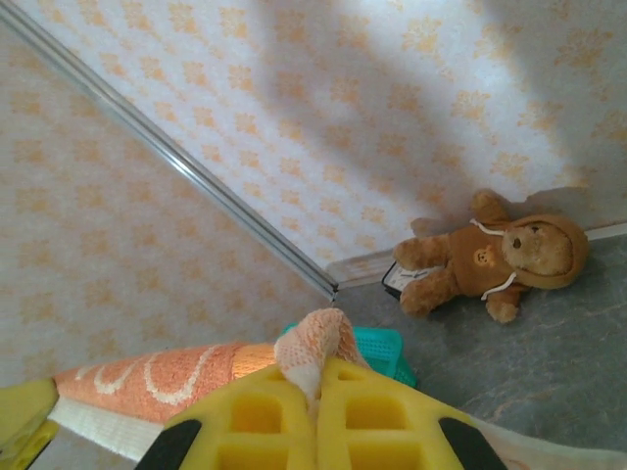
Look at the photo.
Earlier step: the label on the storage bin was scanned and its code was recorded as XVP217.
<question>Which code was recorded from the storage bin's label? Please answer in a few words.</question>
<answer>The code XVP217.</answer>
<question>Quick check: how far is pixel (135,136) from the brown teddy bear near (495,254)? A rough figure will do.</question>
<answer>751 mm</answer>
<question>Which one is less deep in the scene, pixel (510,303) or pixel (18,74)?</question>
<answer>Pixel (510,303)</answer>
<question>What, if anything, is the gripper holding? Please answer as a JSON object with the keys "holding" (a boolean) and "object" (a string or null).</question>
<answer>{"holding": true, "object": "orange and white cloth"}</answer>
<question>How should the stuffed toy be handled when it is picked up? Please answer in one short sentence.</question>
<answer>It should be grasped gently around its soft torso, avoiding the hood's drawstrings.</answer>
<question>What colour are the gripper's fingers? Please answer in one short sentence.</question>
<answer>The gripper's fingers are yellow.</answer>
